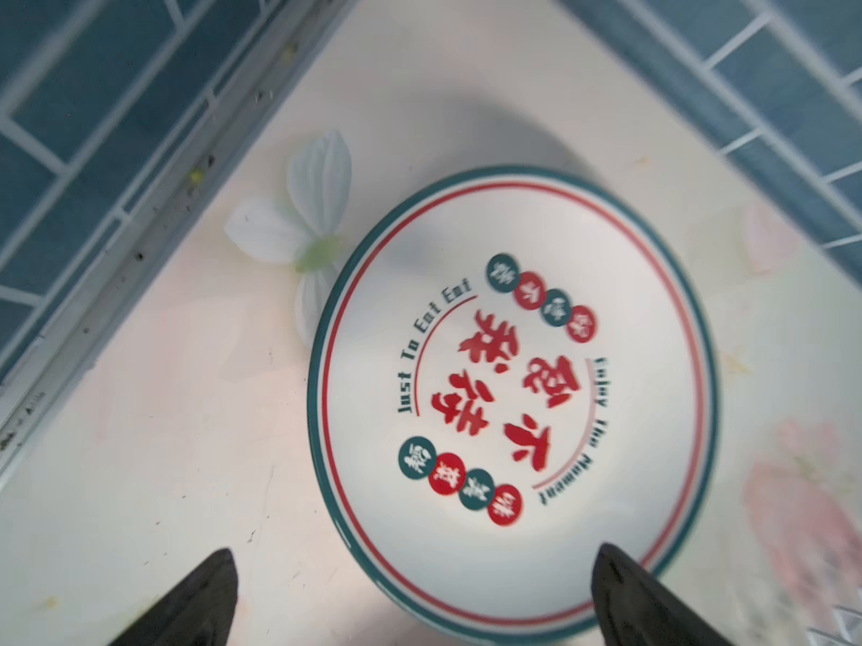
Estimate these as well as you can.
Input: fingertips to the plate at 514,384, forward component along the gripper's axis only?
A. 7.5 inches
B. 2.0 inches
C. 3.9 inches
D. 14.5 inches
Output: C
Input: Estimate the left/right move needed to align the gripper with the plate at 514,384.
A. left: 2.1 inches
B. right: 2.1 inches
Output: B
